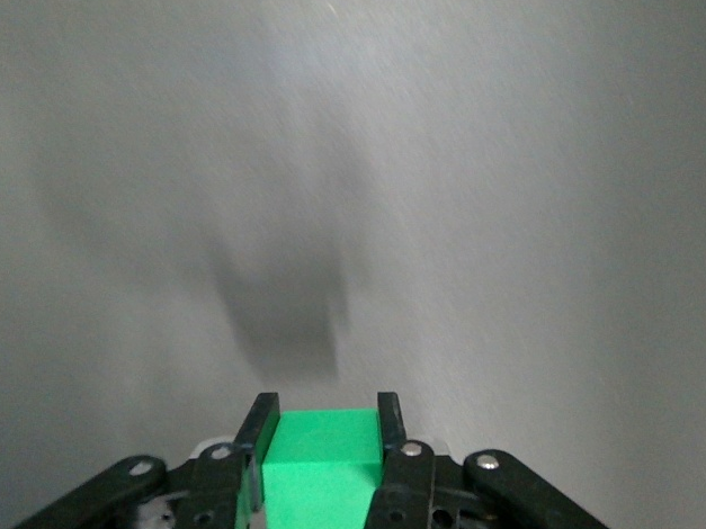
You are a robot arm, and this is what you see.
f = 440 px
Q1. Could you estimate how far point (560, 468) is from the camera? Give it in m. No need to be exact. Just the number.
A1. 0.22

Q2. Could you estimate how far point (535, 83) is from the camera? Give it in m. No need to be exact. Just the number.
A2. 0.19

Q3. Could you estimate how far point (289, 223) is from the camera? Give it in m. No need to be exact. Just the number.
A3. 0.19

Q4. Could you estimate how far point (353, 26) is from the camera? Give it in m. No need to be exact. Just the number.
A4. 0.18

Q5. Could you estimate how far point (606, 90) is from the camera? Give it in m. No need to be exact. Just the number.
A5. 0.19

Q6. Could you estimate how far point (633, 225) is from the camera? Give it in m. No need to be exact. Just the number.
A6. 0.20

